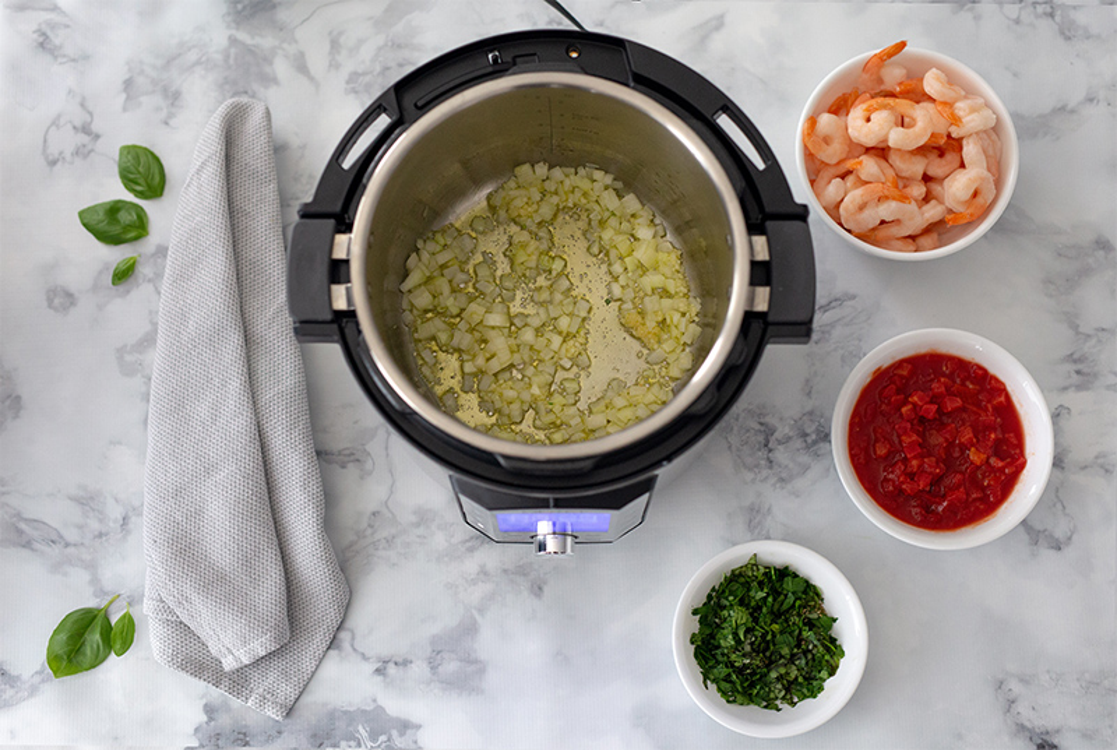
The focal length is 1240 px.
<question>So how far away from us is the bowl of raw shrimp seen at x=908, y=154 in this picture? Roughly is fine.</question>
<answer>86 cm</answer>
<question>So how far away from us is the sauteed onion in oil seen at x=552, y=307 in this picture? Roughly is fine.</question>
<answer>90 cm</answer>
<question>So how far away from us is the white ceramic bowl seen at x=918, y=67 in this picture? Roughly is fine.</question>
<answer>88 cm</answer>
